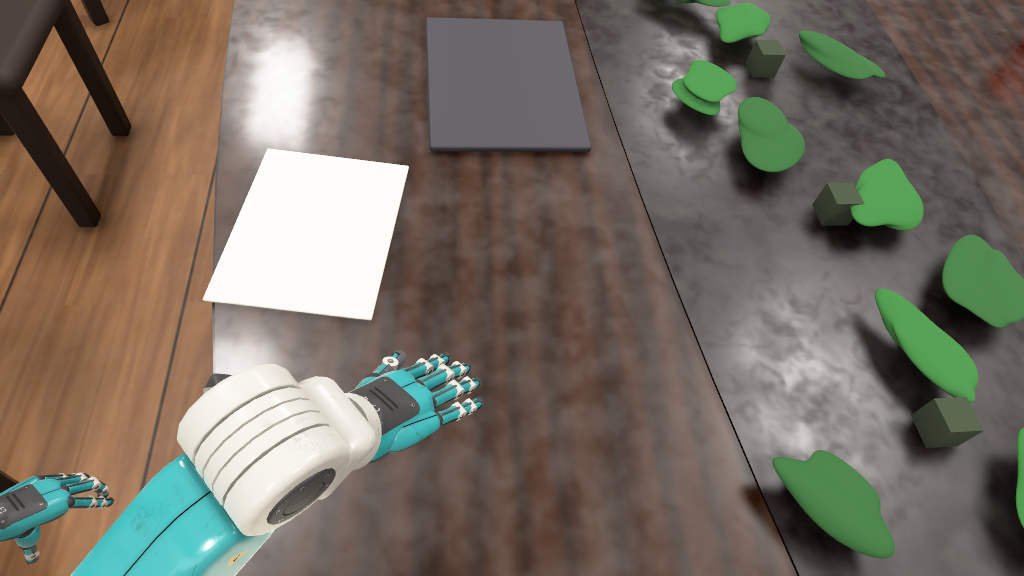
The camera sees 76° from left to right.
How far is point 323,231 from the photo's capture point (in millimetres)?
851

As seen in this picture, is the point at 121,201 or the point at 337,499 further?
the point at 121,201

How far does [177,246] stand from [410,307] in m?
1.218

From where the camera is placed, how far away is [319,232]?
849 millimetres

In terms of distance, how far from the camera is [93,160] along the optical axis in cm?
188.8

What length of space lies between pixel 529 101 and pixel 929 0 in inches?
36.32

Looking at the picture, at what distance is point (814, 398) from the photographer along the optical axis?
2.542 ft

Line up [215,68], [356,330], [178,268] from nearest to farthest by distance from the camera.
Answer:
[356,330] < [178,268] < [215,68]

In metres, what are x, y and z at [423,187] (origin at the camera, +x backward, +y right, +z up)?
(-0.916, -0.123, 0.139)

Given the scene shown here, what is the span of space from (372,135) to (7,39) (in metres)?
1.001

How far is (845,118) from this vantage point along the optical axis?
108.3 cm

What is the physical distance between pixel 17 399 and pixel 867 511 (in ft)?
5.461

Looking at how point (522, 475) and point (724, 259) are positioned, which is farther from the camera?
point (724, 259)

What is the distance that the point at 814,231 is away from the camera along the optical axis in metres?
0.930

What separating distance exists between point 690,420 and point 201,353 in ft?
4.107

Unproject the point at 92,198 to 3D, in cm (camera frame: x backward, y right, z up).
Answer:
(-180.9, -115.0, 24.5)

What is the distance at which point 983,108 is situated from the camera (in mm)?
1141

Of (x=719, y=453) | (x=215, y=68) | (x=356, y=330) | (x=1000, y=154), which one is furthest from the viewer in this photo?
(x=215, y=68)

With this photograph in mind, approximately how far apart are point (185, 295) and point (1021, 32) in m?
1.930

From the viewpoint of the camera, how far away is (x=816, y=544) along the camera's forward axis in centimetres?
67.6

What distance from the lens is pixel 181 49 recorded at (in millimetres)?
2202

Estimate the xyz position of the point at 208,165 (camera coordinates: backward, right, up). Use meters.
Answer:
(-1.917, -0.882, 0.356)

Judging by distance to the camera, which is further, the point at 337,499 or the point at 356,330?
the point at 356,330
